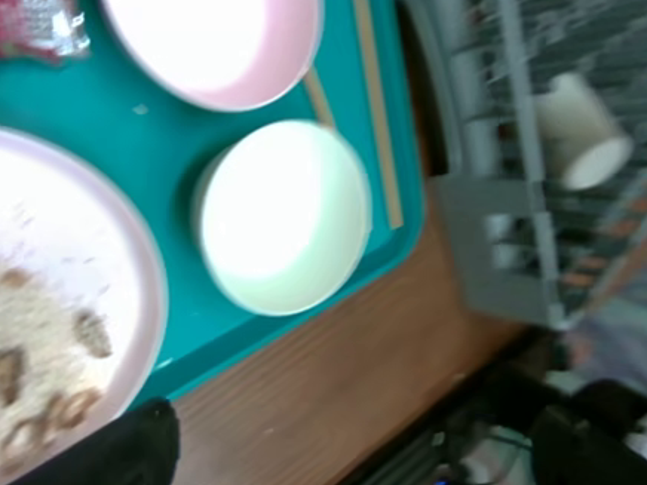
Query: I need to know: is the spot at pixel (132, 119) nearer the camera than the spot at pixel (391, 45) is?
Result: Yes
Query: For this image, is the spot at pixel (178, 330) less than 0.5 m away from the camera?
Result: Yes
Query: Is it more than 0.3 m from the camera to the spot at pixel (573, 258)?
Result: Yes
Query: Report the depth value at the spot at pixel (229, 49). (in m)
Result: Around 0.293 m.
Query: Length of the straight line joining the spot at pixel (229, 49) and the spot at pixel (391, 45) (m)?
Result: The distance is about 0.139 m.
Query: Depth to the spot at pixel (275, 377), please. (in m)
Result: 0.374 m or so.
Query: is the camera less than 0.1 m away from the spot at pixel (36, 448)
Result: No
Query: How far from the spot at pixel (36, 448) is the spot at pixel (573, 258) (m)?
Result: Somewhere around 0.495 m.
